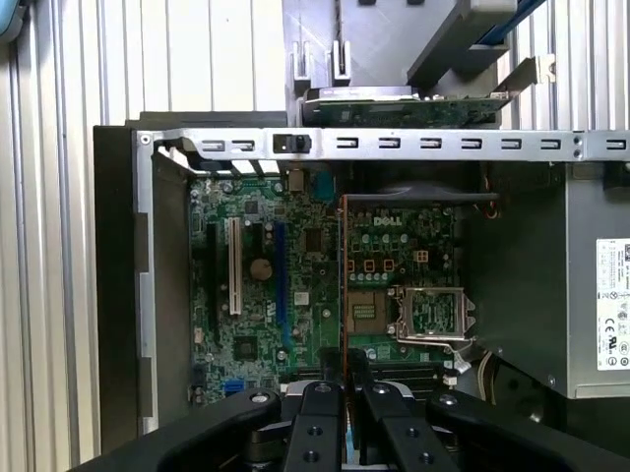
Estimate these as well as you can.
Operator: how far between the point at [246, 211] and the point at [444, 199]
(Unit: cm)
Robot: 19.0 cm or so.
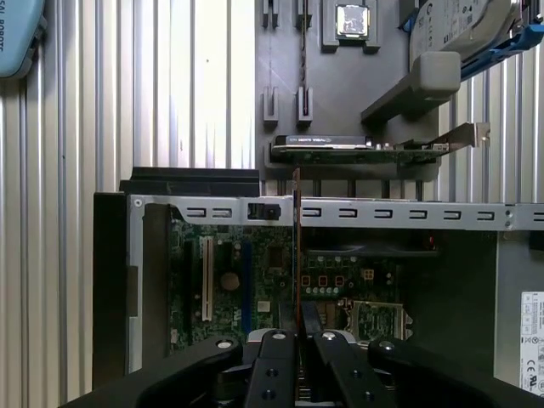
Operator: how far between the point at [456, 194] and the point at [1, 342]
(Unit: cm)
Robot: 53.1 cm or so.
